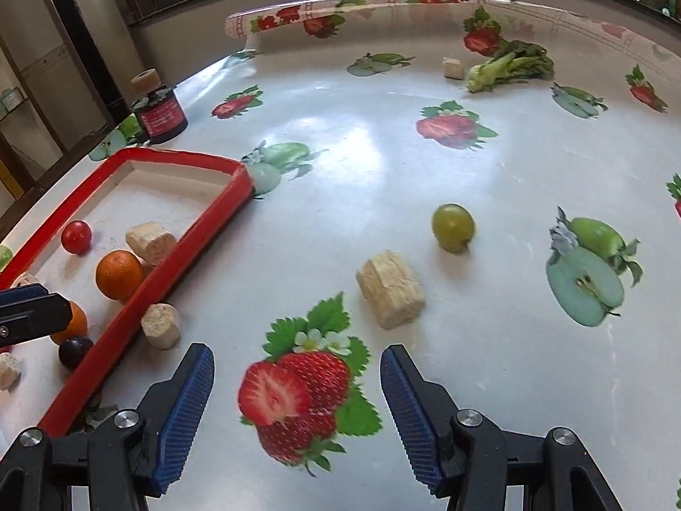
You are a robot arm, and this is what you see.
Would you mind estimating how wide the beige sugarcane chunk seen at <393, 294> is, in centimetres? It's about 2.7 centimetres across.
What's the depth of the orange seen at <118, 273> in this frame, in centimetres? The camera is 21.6 centimetres from the orange seen at <118, 273>.
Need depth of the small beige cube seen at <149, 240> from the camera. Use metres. The depth is 0.226 metres.
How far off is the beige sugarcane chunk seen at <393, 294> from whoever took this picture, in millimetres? It's roughly 162 millimetres from the lens.
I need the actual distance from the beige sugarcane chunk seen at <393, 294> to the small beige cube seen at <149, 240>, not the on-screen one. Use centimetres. Looks like 16.5 centimetres.
